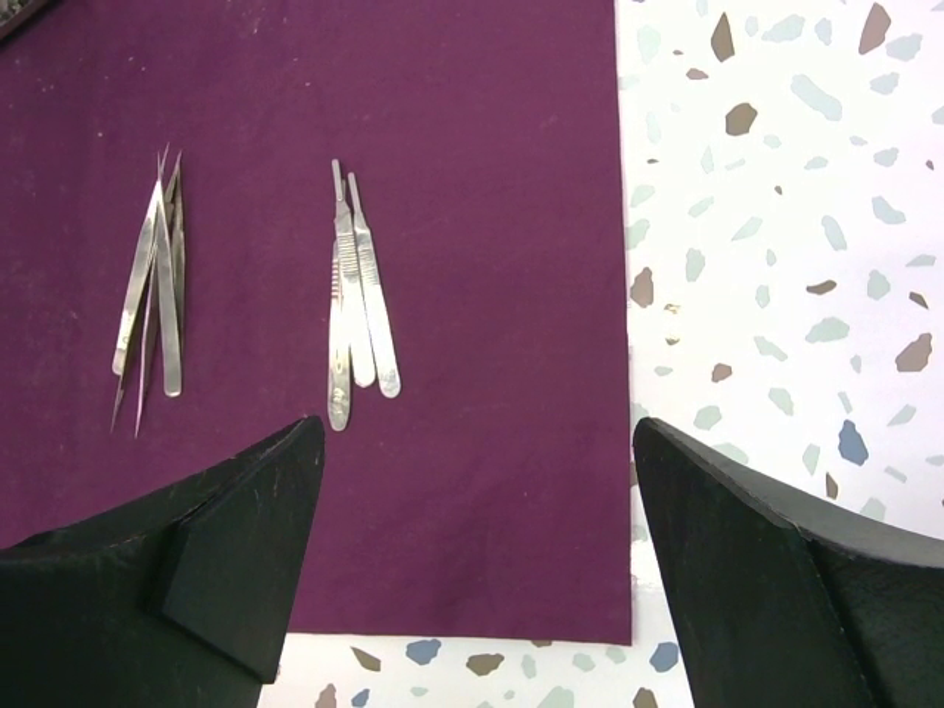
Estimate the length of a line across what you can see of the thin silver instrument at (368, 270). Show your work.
True span ≈ 12.4 cm
Edge pixels: (350, 172), (392, 397)
Apparent span = √((392 - 350)² + (397 - 172)²) = 229 px
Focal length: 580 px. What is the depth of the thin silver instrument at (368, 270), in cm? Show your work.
Distance = focal length · true span / apparent span = 580 · 12.4 / 229 = 31.4 cm
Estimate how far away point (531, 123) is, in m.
0.306
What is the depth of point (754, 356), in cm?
28.5
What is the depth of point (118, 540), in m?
0.072
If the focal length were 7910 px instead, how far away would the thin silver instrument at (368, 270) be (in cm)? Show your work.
Distance = focal length · true span / apparent span = 7910 · 12.4 / 229 = 428.3 cm
